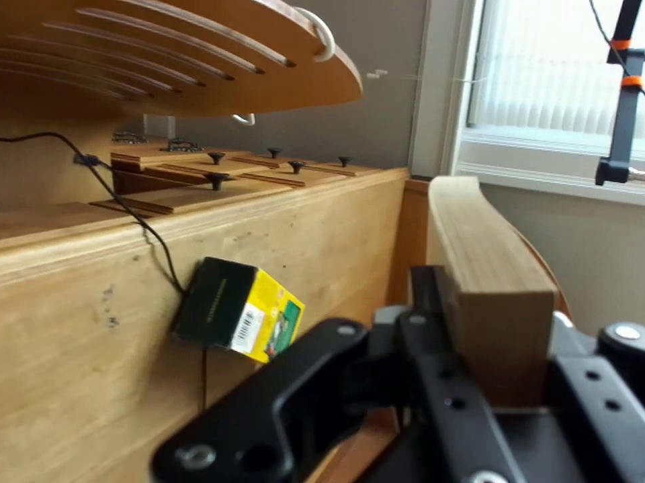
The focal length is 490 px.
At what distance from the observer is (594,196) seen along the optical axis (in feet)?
2.993

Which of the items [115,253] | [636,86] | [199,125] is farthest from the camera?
[199,125]

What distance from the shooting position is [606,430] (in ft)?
0.249

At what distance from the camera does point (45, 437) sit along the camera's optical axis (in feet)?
1.138

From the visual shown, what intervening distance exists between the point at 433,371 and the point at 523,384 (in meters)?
0.023

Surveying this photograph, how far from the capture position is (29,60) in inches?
18.75

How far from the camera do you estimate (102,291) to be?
0.367 metres

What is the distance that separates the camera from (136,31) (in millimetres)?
414

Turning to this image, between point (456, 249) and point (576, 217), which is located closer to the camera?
point (456, 249)

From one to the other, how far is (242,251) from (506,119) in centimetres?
71.1

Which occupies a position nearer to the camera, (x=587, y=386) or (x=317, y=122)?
(x=587, y=386)

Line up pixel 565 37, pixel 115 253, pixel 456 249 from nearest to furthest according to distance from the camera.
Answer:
pixel 456 249 < pixel 115 253 < pixel 565 37

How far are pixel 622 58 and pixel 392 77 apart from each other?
0.431m

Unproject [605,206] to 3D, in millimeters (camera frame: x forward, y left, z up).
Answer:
(916, -547, 69)

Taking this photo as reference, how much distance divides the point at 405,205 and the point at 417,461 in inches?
35.70

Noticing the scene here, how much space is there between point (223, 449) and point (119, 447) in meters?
0.381

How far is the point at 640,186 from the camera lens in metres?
0.873

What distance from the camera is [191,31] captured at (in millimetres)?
430

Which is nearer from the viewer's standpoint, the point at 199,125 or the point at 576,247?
the point at 576,247

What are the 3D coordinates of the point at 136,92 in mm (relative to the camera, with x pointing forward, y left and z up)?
(605, 219, 178)

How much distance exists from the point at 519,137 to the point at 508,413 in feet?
3.227

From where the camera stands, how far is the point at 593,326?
0.966m

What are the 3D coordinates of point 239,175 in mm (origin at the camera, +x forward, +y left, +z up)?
(762, 125, 101)
